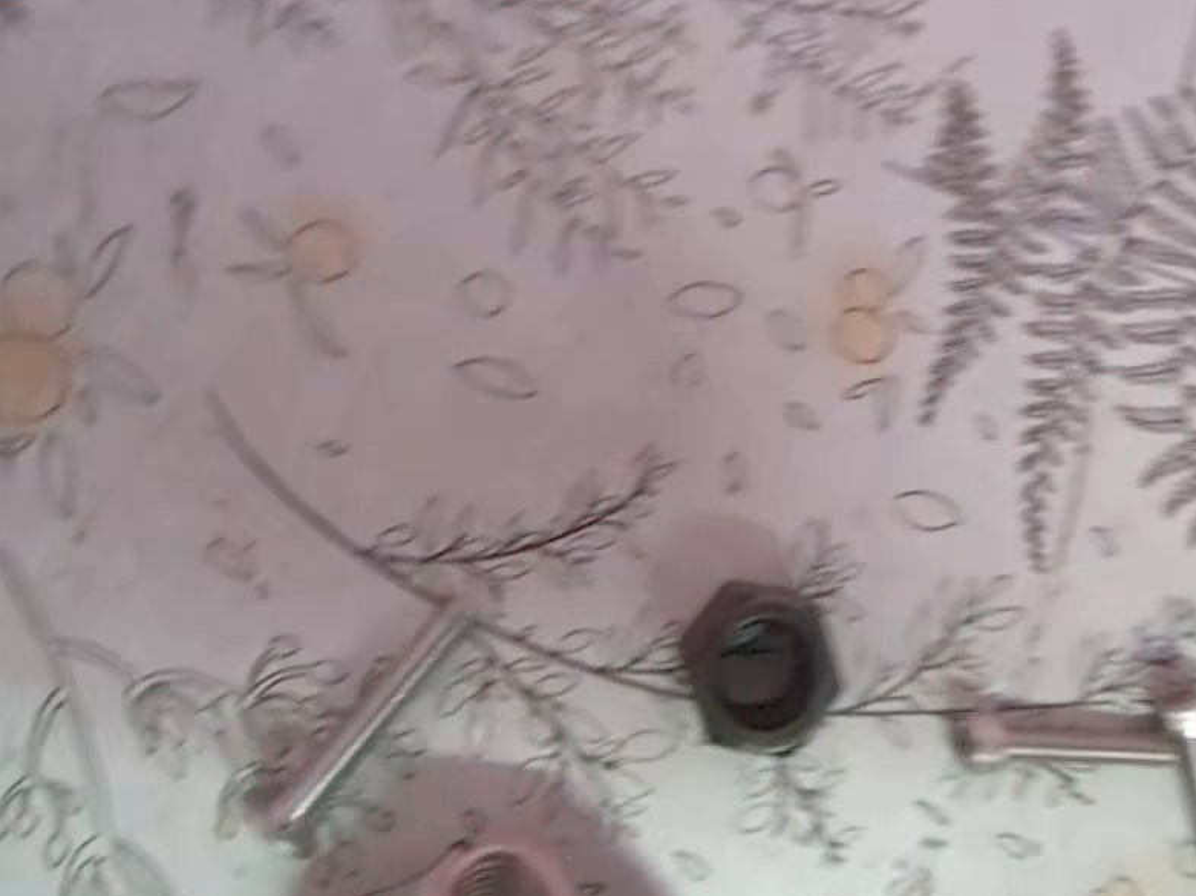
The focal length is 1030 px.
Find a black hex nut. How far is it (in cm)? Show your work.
Position in the image: (757, 656)
Edge pixels: (693, 687), (827, 645)
Size in pixels = √((827 − 693)² + (687 − 645)²) = 140 px
True size ≈ 2.0 cm
Depth = focal length × true size ÷ size in pixels = 1030 × 2.0 ÷ 140 = 14.7 cm
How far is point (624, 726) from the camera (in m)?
0.151
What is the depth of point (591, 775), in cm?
15.1
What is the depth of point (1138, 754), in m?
0.160
